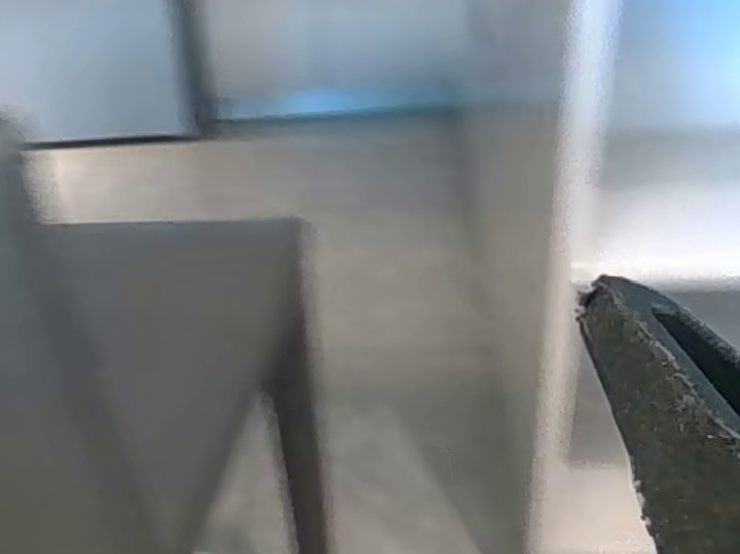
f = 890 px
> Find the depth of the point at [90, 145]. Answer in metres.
2.462
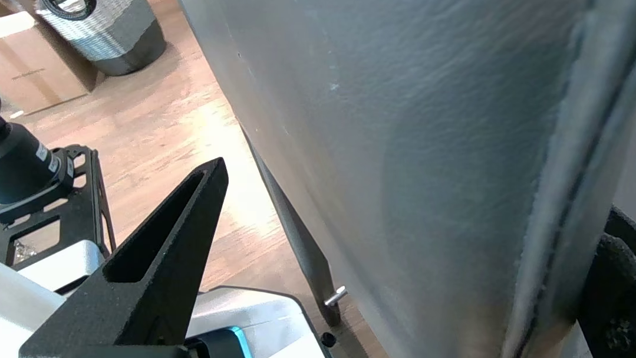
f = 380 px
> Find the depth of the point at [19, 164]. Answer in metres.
0.474
